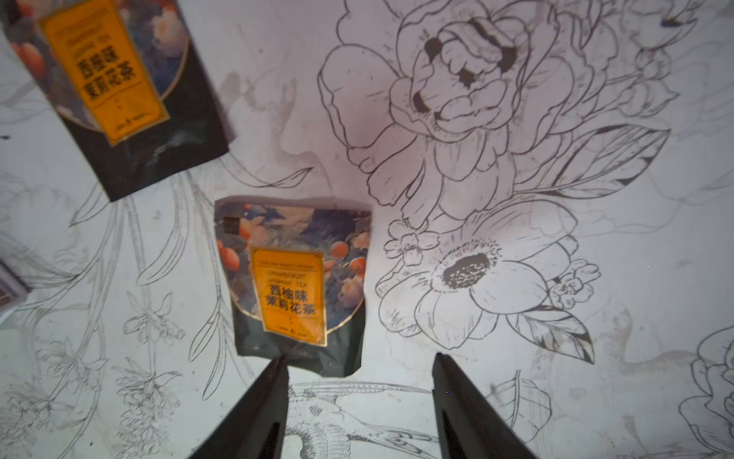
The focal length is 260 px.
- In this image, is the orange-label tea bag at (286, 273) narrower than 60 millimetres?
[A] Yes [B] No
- A
